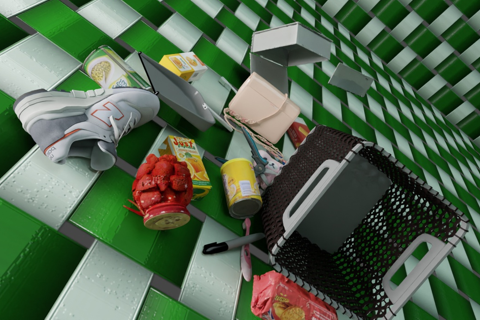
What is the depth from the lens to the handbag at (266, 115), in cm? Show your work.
Edge pixels: (223, 113), (282, 155)
Physical size across the view ≈ 17.1 cm
Size in pixels = √((282 − 223)² + (155 − 113)²) = 72 px
Focal length ≈ 420 px
Depth = focal length × physical size ÷ size in pixels = 420 × 17.1 ÷ 72 = 99.8 cm
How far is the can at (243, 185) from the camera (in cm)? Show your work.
Edge pixels: (234, 158), (248, 218)
Physical size across the view ≈ 11.9 cm
Size in pixels = √((248 − 234)² + (218 − 158)²) = 62 px
Depth = focal length × physical size ÷ size in pixels = 420 × 11.9 ÷ 62 = 80.6 cm
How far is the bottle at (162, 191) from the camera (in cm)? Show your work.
Edge pixels: (152, 153), (152, 229)
Physical size across the view ≈ 12.0 cm
Size in pixels = 229 − 153 = 76 px
Depth = focal length × physical size ÷ size in pixels = 420 × 12.0 ÷ 76 = 66.3 cm
